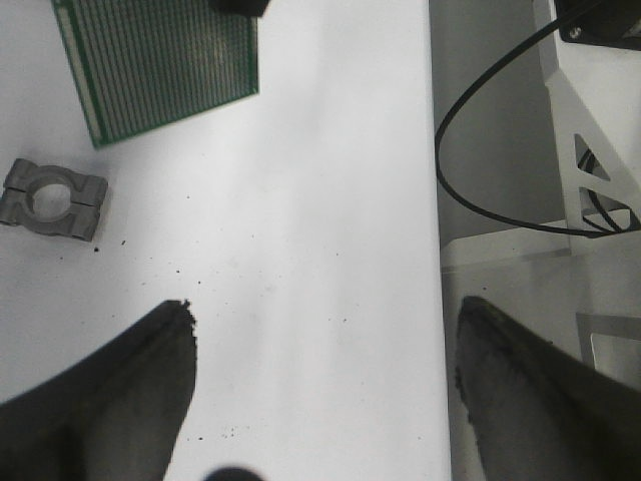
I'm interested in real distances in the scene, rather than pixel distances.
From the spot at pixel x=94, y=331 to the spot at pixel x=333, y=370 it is 5.3 inches.
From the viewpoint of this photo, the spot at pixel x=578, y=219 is 20.7 inches away.
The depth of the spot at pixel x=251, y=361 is 11.1 inches.
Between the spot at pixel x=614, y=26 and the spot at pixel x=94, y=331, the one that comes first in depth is the spot at pixel x=94, y=331.
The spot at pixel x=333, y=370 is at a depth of 11.3 inches.
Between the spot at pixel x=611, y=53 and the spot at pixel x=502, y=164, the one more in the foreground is the spot at pixel x=611, y=53.
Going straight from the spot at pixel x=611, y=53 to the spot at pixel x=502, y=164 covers 33.7 inches.
